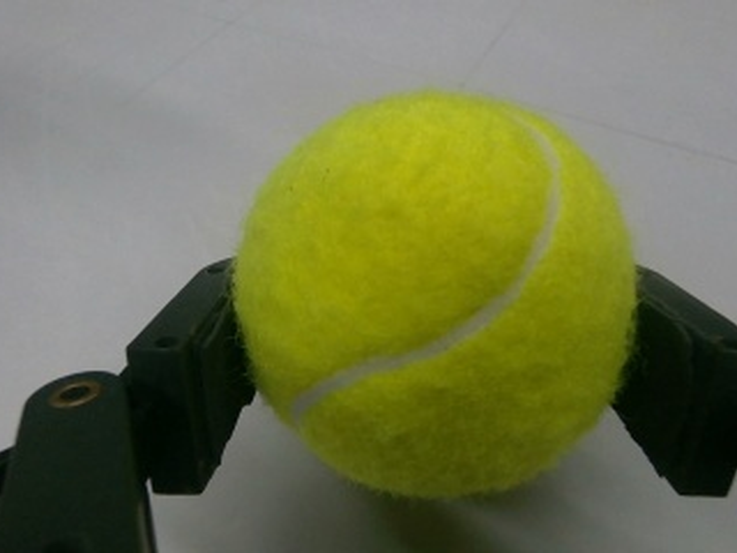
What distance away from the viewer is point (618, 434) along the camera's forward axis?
0.122m

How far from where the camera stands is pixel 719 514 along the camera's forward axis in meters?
0.109

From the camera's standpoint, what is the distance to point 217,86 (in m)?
0.213

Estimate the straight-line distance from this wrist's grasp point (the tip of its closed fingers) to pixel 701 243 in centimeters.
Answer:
10.5

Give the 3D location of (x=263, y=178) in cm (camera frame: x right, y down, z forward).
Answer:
(-3.7, -3.5, 17.9)

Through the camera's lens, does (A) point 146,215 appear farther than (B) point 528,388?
Yes

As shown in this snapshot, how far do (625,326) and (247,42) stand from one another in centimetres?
22.5

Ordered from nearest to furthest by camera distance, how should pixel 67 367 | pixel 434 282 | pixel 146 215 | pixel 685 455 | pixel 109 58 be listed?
1. pixel 434 282
2. pixel 685 455
3. pixel 67 367
4. pixel 146 215
5. pixel 109 58

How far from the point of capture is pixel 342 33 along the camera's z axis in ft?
0.771

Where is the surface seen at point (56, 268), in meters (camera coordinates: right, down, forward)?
(-0.098, -0.003, 0.159)

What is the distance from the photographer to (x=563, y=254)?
5.1cm

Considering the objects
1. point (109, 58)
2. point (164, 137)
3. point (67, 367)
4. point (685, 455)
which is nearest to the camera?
point (685, 455)

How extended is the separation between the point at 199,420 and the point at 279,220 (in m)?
0.032

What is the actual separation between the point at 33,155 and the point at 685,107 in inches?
10.01

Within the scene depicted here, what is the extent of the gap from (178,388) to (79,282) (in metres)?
0.110

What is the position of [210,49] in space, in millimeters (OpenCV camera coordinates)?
(-72, -104, 230)

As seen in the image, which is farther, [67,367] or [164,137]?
[164,137]

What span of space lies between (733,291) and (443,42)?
0.158 metres

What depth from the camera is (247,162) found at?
0.605 feet

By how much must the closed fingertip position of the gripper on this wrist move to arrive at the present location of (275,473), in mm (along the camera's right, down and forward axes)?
(-34, 40, 8)

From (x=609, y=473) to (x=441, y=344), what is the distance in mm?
92

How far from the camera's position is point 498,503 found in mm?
114

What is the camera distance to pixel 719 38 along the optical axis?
22.4 cm

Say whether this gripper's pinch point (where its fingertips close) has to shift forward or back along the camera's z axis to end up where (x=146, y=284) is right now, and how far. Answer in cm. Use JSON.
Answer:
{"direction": "forward", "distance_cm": 4.2}

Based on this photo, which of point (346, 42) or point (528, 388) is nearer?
point (528, 388)

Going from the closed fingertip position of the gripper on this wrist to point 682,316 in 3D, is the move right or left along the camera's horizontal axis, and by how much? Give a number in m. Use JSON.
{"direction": "right", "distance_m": 0.034}

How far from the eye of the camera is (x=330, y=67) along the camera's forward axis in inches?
8.60
